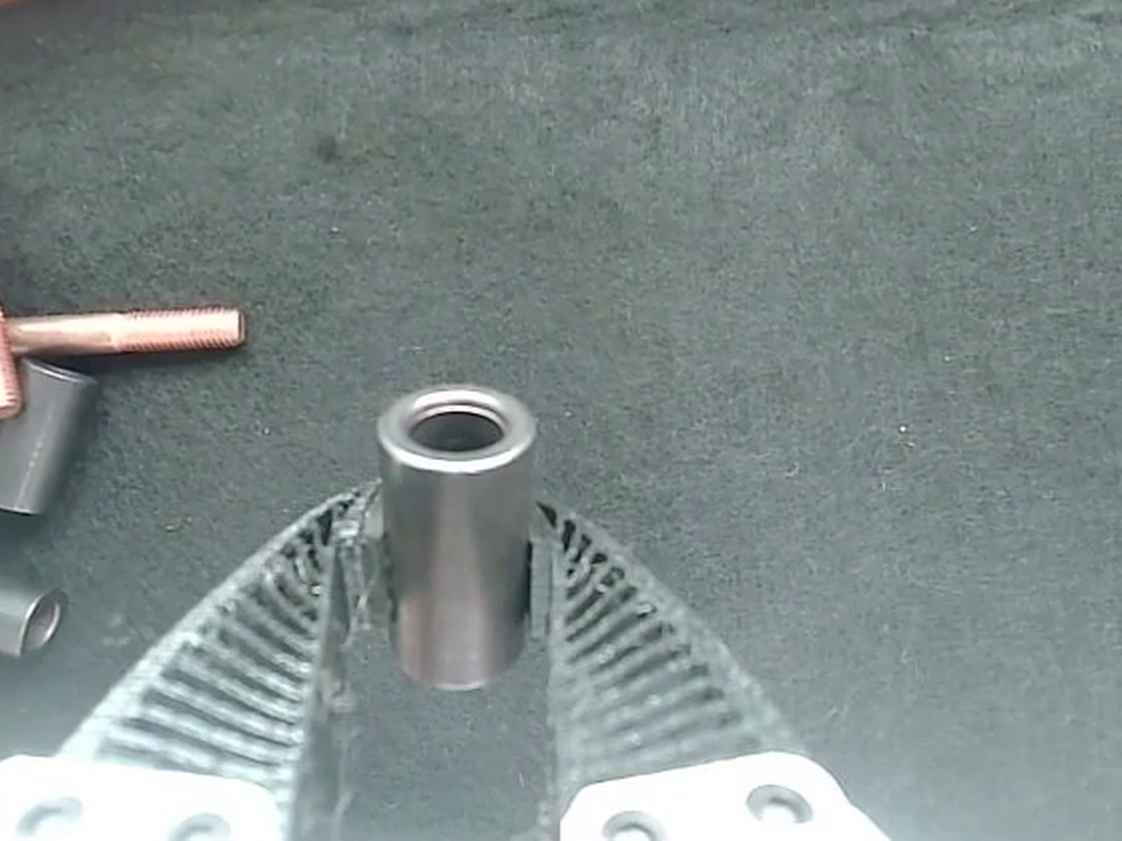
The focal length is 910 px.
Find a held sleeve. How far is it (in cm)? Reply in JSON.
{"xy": [458, 548], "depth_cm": 11.2}
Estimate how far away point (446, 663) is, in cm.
12.1
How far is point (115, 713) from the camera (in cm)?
8.6
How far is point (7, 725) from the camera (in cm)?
22.7
